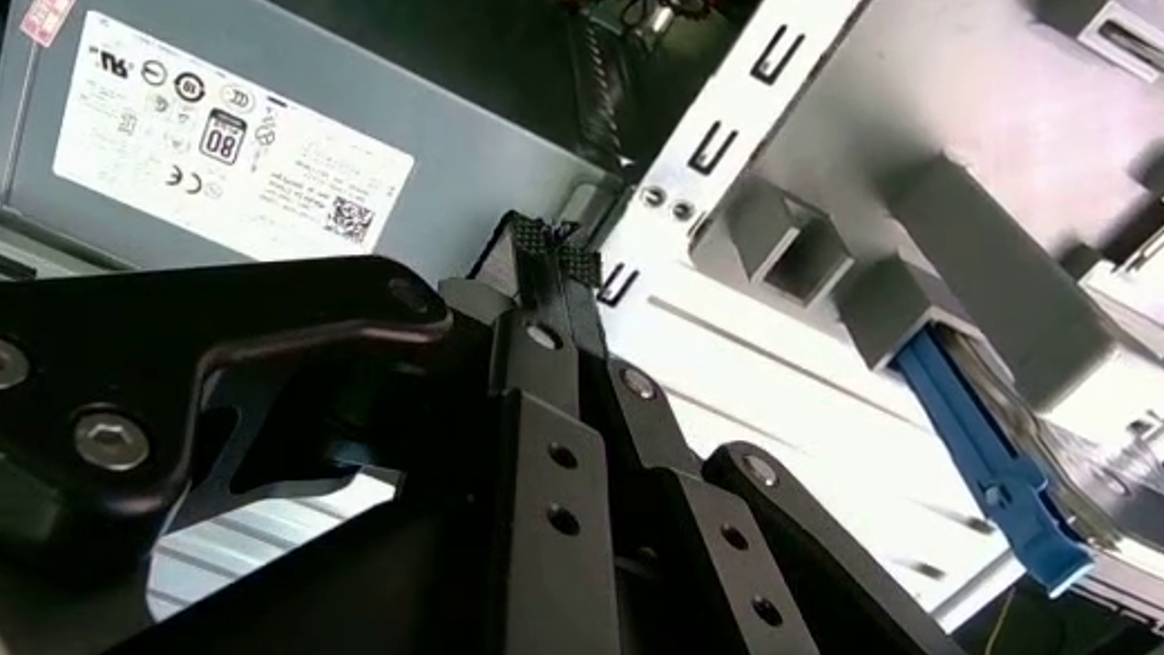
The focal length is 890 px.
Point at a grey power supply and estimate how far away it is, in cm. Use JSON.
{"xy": [260, 70], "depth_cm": 19.5}
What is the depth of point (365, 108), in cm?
19.8
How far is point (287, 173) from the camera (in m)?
0.208
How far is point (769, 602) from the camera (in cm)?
8.6
